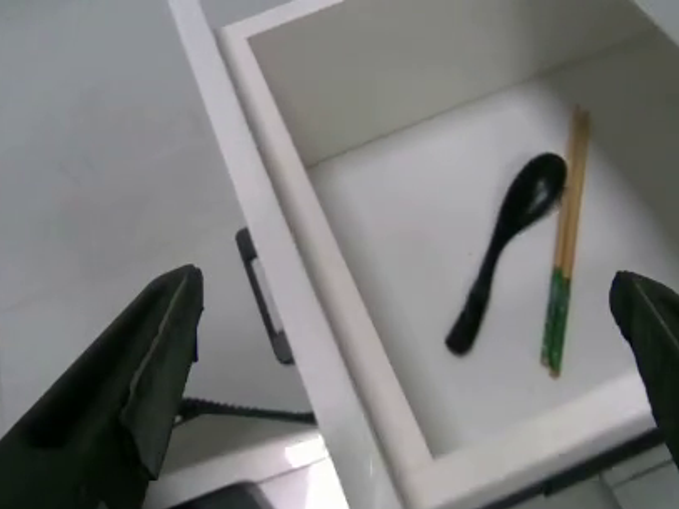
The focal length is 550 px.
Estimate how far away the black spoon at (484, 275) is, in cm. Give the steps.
Actual span ≈ 16.8 cm
Opposite edges: (445, 342), (556, 156)
Span in pixels = √((556 − 445)² + (342 − 156)²) = 217 px
Distance from the camera = focal length × actual span ÷ span in pixels = 550 × 16.8 ÷ 217 = 42.6 cm
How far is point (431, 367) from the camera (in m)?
0.39
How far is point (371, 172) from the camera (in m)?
0.47
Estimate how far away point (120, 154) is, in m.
1.06
